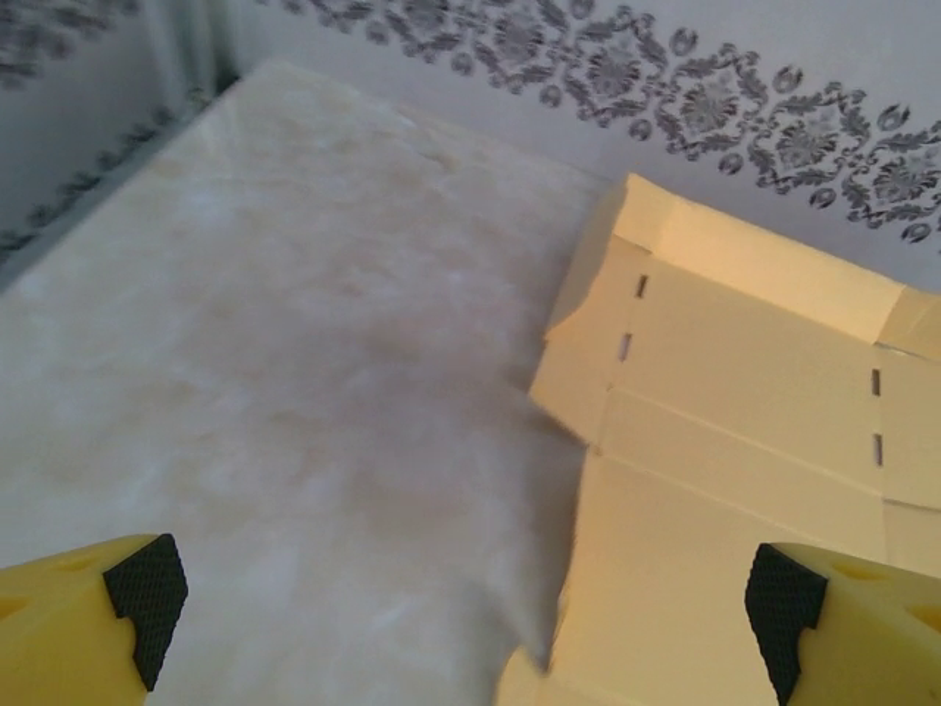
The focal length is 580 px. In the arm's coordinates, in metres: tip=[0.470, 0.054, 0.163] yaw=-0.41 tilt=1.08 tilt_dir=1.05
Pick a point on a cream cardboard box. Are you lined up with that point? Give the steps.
Cream cardboard box: at (746, 381)
Spot straight below the gripper: (382, 674)
Gap right in the picture ~ 0.188 m
Gap up in the picture ~ 0.147 m
Picture right, in the arm's axes = (cos(yaw), sin(yaw)) = (cos(-0.41), sin(-0.41)) = (0.917, -0.399)
Picture up, in the arm's axes = (-sin(yaw), cos(yaw)) = (0.399, 0.917)
Move = gap right * picture right + gap up * picture up = 0.188 * (0.917, -0.399) + 0.147 * (0.399, 0.917) = (0.231, 0.060) m
Goal = tip + move = (0.470, 0.054) + (0.231, 0.060) = (0.701, 0.114) m
Distance to move = sqrt(0.231**2 + 0.060**2) = 0.239 m
Lined up (within 0.02 m)? 0.239 >= 0.02, so no
